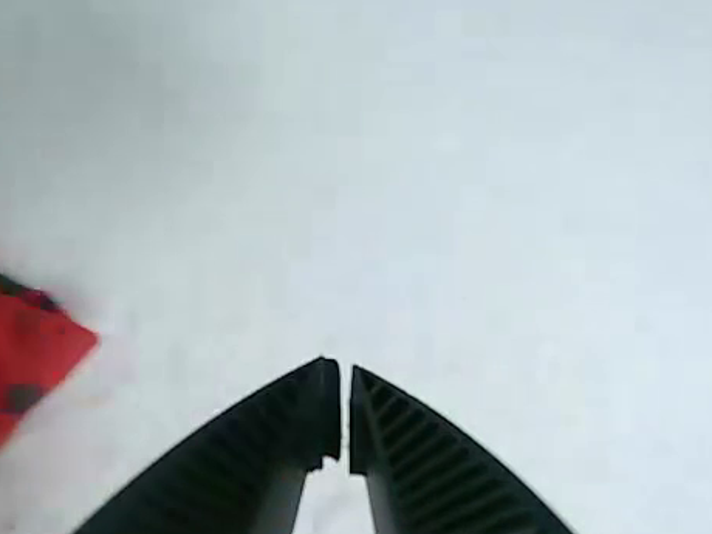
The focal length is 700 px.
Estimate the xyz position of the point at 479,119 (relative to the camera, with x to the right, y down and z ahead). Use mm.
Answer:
(46, -55, 260)

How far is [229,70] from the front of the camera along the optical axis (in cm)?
24.3

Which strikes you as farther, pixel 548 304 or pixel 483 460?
pixel 548 304

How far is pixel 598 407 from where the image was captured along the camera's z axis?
260 mm

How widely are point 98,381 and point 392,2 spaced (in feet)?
0.545

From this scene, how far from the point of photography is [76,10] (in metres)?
0.235

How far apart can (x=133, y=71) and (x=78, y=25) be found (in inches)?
0.88

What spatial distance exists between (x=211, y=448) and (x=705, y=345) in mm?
228

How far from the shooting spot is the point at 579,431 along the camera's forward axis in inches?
10.14

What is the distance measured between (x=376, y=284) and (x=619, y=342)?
9.8 cm

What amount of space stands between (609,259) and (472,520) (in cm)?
19.7

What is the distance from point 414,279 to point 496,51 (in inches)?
3.60

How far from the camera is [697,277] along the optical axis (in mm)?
273

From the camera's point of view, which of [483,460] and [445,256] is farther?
[445,256]

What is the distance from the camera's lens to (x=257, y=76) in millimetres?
244

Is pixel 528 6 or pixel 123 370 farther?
pixel 528 6

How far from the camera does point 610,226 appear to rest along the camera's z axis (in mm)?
268

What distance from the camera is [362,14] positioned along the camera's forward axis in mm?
253

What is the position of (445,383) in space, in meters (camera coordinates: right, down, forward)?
(0.032, 0.042, 0.249)

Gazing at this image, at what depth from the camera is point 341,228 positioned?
0.247 m

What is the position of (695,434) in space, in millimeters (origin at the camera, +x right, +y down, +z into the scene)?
(132, 65, 266)

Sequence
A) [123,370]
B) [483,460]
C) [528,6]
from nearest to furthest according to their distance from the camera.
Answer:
[483,460], [123,370], [528,6]

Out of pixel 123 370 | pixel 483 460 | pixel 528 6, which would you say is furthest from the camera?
pixel 528 6
